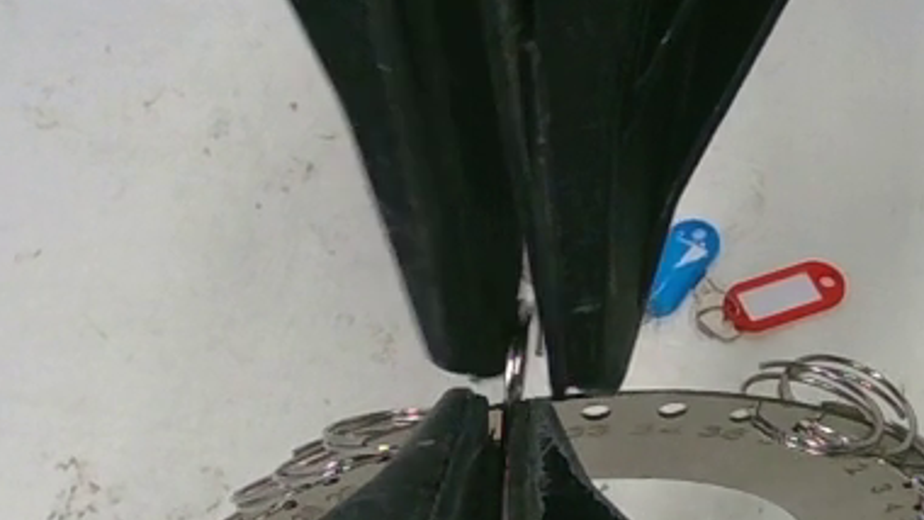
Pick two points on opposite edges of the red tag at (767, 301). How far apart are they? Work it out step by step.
Physical size ≈ 4.9 cm
Edge pixels: (724, 316), (842, 277)
Apparent size = √((842 - 724)² + (316 - 277)²) = 124 px
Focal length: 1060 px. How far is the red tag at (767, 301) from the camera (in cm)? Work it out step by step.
Depth = focal length · physical size / apparent size = 1060 · 4.9 / 124 = 41.9 cm
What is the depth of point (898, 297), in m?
0.405
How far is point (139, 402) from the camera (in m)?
0.415
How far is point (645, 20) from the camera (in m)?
0.110
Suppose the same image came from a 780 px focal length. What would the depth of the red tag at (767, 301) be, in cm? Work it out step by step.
Depth = focal length · physical size / apparent size = 780 · 4.9 / 124 = 30.8 cm
